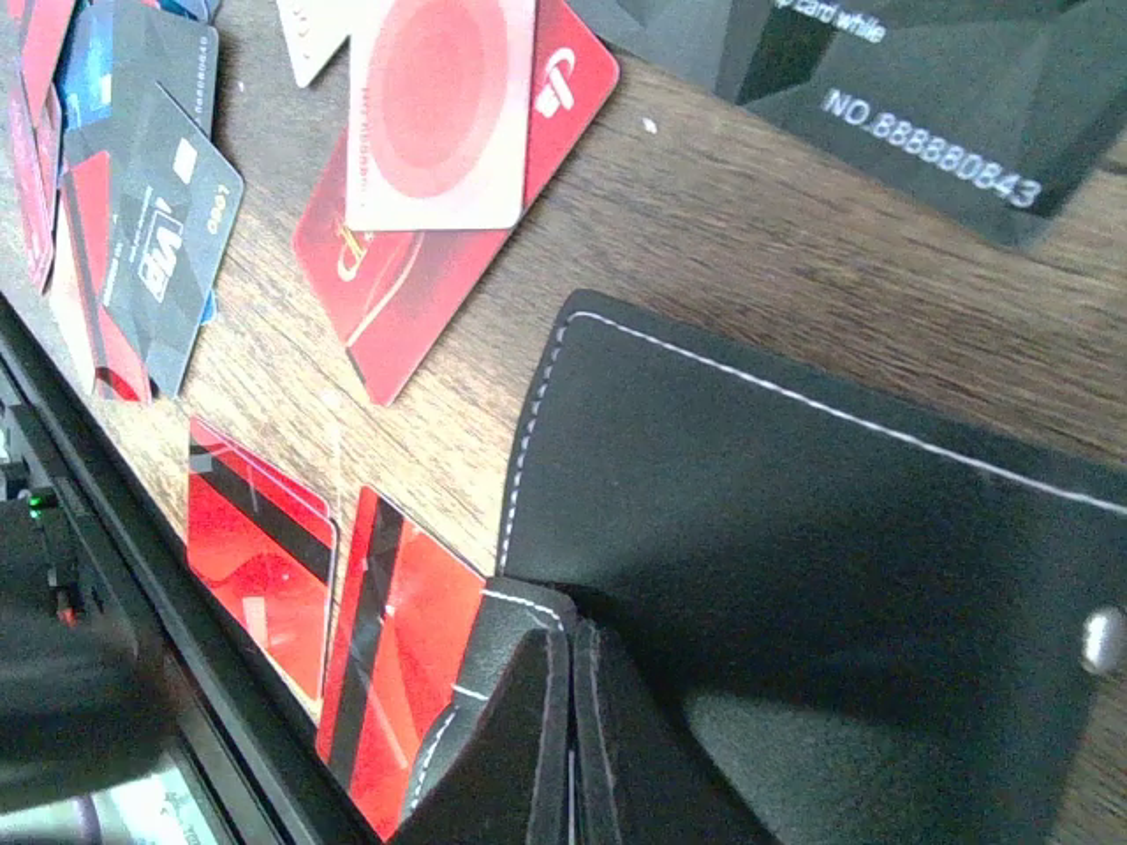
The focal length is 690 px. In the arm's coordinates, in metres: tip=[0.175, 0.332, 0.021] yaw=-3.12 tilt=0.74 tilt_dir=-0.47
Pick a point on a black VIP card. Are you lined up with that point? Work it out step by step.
Black VIP card: at (979, 106)
Going straight down, the gripper lands at: (628, 638)
Gap right in the picture ≈ 0.044 m
Gap up in the picture ≈ 0.069 m
Picture right, in the arm's axes = (cos(yaw), sin(yaw)) = (cos(-3.12), sin(-3.12)) = (-1.000, -0.022)
Picture up, in the arm's axes = (-sin(yaw), cos(yaw)) = (0.022, -1.000)
Move = gap right × picture right + gap up × picture up = 0.044 × (-1.000, -0.022) + 0.069 × (0.022, -1.000) = (-0.042, -0.070) m
Goal = tip + move = (0.175, 0.332) + (-0.042, -0.070) = (0.133, 0.262) m
Length of the move = √((-0.042)² + (-0.070)²) = 0.082 m
Lined up (within 0.02 m)? 0.082 ≥ 0.02, so no
